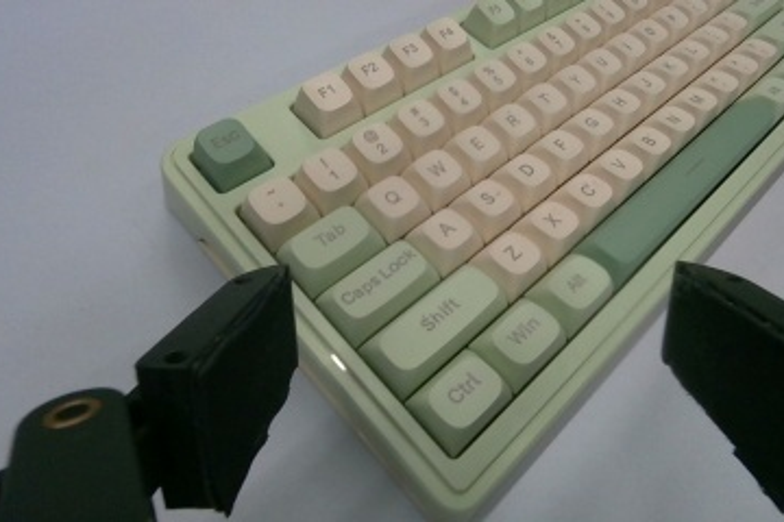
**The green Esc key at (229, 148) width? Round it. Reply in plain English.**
Looks like 2 cm.

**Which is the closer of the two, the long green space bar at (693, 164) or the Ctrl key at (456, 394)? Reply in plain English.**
That's the Ctrl key.

